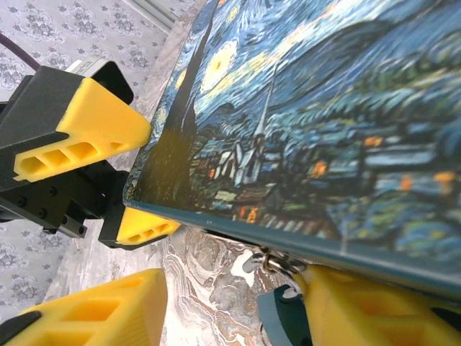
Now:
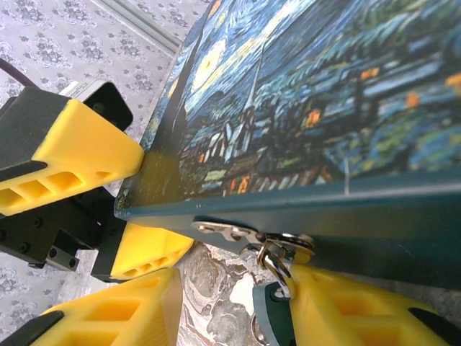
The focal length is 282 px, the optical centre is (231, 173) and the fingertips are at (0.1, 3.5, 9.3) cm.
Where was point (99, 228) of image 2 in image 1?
[103, 199]
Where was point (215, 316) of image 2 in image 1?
[217, 287]
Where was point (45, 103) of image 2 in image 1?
[61, 81]
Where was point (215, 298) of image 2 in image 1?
[216, 272]
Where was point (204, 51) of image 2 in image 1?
[214, 47]
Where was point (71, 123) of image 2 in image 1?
[87, 99]
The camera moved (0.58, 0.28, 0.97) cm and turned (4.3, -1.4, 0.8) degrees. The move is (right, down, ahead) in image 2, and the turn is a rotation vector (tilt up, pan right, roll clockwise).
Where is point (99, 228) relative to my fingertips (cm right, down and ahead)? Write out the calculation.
Same point in image 1: (103, 199)
Lens distortion: too large to triangulate
Estimated depth ≈ 21.4 cm
Right of the camera = (x − centre x) × depth / focal length = (99 − 231) × 21.4 / 282 = -10.0 cm
Down from the camera = (y − centre y) × depth / focal length = (228 − 173) × 21.4 / 282 = 4.2 cm
From the fingertips = (right, down, depth) − fingertips = (-10.0, 4.2, 21.4) − (0.1, 3.5, 9.3) = (-10.1, 0.7, 12.1) cm
Between the fingers? no
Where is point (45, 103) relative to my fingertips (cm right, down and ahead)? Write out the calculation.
Same point in image 1: (61, 81)
Lens distortion: small
Corrected for the turn = (61, 81) rotated by (-4.3, 1.4, -0.8) degrees = (73, 107)
Shift in x = 73 − 45 = 28 px
Pixels from centre = 73 − 231 = -158 px
Depth = (focal length × move right − pixels from centre × move ahead) / shift = (282 × 0.58 − (-158) × 0.97) / 28 = (163.56 − (-153.26)) / 28 = 316.82 / 28 = 11.3 cm
Right of the camera = (x − centre x) × depth / focal length = (45 − 231) × 11.3 / 282 = -7.5 cm
Down from the camera = (y − centre y) × depth / focal length = (103 − 173) × 11.3 / 282 = -2.8 cm
From the fingertips = (right, down, depth) − fingertips = (-7.5, -2.8, 11.3) − (0.1, 3.5, 9.3) = (-7.6, -6.3, 2.0) cm
Between the fingers? no
